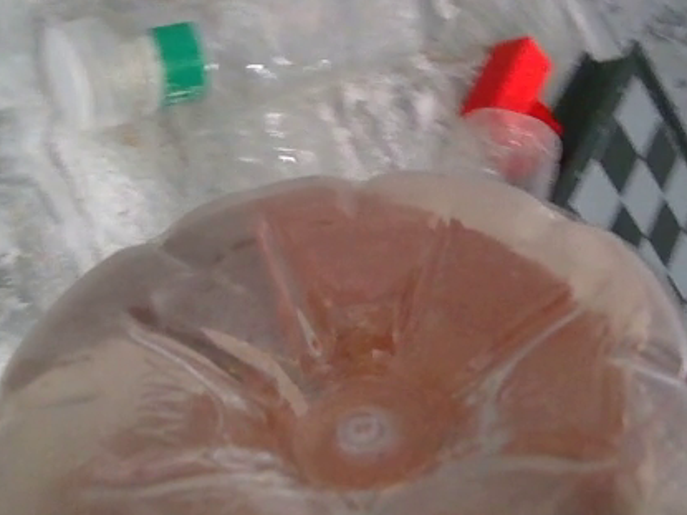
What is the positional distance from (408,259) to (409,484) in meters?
0.03

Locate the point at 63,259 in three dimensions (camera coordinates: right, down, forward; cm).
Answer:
(-11.5, 0.1, 27.0)

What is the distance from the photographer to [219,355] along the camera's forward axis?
0.241 feet

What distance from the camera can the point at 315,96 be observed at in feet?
1.11

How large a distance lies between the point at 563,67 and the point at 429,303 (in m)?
0.44

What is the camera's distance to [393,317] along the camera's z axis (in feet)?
0.25

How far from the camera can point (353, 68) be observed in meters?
0.29

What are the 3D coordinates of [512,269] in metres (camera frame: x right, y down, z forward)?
(0.021, 0.001, 0.082)

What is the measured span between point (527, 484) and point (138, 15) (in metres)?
0.28

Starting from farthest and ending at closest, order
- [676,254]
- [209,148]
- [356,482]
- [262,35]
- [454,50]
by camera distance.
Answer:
[676,254], [454,50], [209,148], [262,35], [356,482]

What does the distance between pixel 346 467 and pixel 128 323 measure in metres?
0.03

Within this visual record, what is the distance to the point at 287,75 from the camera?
267 mm

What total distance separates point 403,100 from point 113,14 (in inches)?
6.51

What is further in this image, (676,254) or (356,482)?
(676,254)

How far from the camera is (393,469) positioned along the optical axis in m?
0.07

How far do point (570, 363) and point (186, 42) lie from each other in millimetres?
215

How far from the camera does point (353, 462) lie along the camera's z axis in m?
0.07

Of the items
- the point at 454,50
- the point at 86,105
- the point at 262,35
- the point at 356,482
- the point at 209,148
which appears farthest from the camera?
the point at 454,50

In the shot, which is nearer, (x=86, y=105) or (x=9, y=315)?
(x=86, y=105)

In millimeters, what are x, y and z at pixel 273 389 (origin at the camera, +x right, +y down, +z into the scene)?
(-7, 14, 71)

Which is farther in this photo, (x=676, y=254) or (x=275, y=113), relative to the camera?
(x=676, y=254)

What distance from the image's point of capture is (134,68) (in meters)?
0.24

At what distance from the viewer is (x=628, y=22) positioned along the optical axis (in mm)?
507
